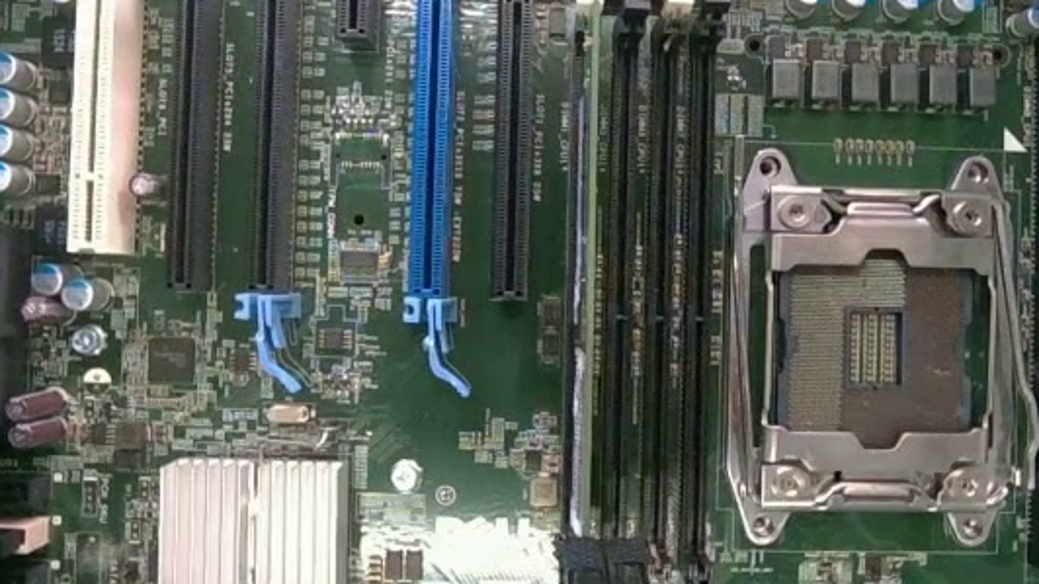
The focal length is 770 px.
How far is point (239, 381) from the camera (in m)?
0.20
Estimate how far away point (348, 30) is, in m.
0.19
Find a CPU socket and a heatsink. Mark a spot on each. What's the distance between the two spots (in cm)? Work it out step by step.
CPU socket: at (875, 379), depth ~ 20.0 cm
Heatsink: at (250, 530), depth ~ 18.9 cm
Difference across the image ~ 16.3 cm
Depth difference = 20.0 - 18.9 = 1.1 cm
Straight-line distance = sqrt(difference across the image**2 + depth difference**2) = sqrt(16.3**2 + 1.1**2) = 16.3 cm
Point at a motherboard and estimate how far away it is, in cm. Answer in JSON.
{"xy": [502, 180], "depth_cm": 19.4}
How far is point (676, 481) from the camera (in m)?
0.20
